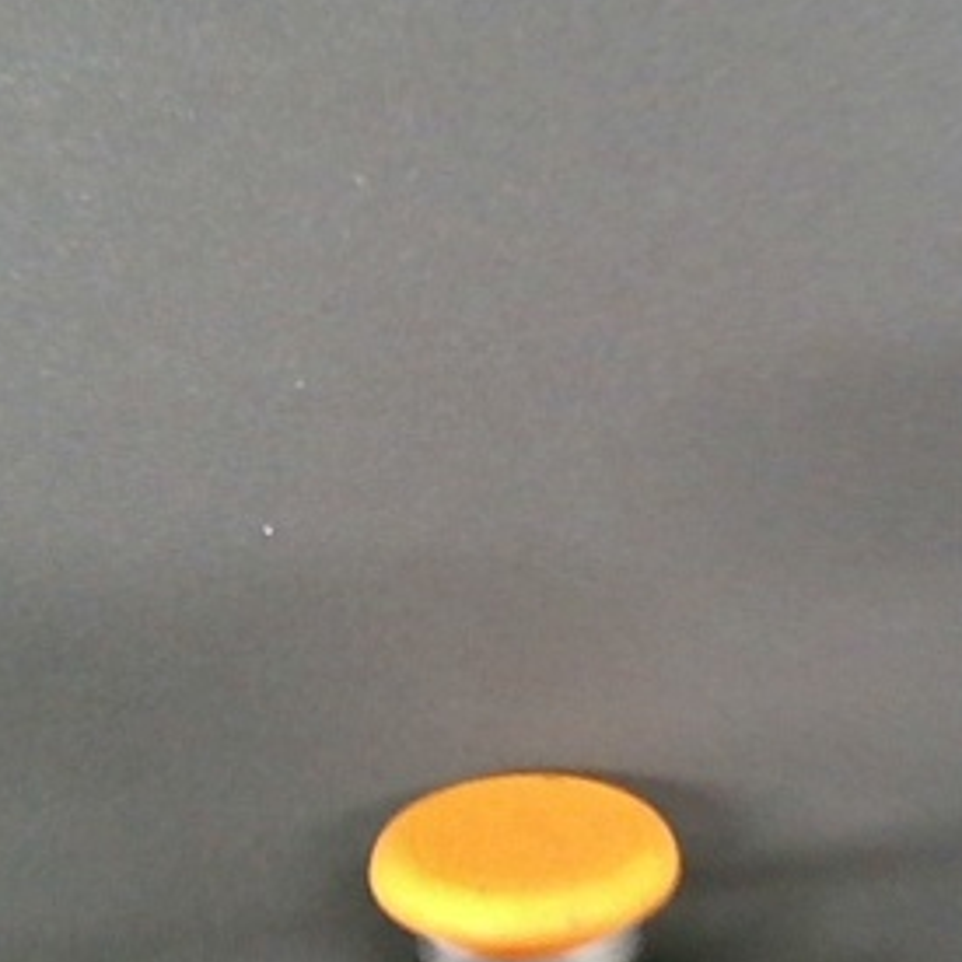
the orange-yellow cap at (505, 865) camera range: 170 mm.
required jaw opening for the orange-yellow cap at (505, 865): 39 mm.
